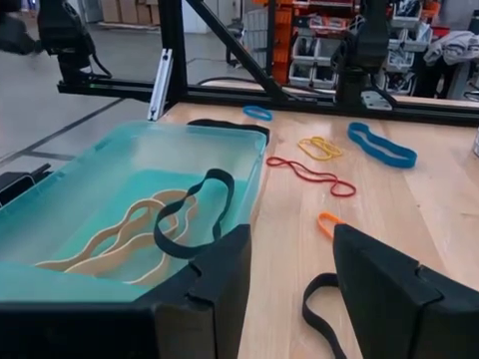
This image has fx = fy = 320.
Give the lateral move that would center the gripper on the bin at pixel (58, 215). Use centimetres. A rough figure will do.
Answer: 21 centimetres left
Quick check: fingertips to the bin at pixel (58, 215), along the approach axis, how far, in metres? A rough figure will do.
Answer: 0.18 metres
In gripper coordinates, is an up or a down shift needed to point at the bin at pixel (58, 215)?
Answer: down
